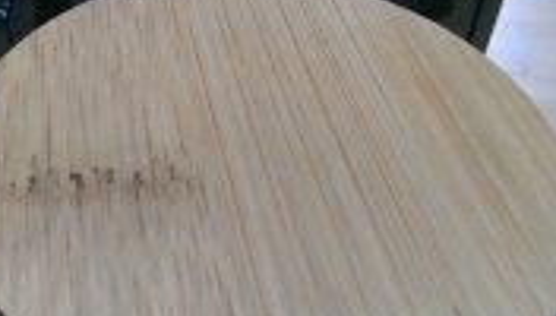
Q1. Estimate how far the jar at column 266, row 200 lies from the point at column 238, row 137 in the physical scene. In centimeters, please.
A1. 1.0 cm

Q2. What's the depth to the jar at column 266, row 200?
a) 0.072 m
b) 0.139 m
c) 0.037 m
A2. a

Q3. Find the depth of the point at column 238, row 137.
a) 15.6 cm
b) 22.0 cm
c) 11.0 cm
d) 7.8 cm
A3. d

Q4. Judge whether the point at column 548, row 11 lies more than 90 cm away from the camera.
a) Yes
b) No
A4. b

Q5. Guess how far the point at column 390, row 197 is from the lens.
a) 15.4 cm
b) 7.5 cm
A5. b

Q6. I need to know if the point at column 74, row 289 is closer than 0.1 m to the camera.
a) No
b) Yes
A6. b

